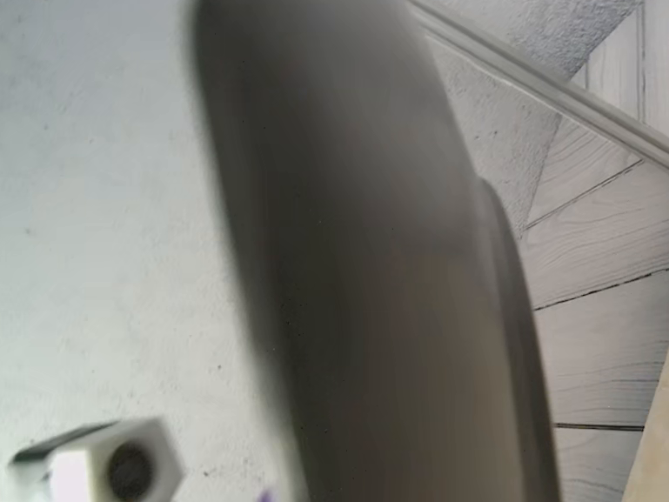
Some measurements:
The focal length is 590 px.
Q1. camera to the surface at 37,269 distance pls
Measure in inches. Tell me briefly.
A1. From the lens, the surface at 37,269 is about 27.0 inches away.

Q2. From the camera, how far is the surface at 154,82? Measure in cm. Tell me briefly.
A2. In this image, the depth of the surface at 154,82 is roughly 71.4 centimetres.

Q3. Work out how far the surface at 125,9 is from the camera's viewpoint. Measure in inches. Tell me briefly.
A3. The surface at 125,9 lies at roughly 28.3 inches from the camera.

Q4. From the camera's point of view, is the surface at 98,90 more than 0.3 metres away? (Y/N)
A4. Y.

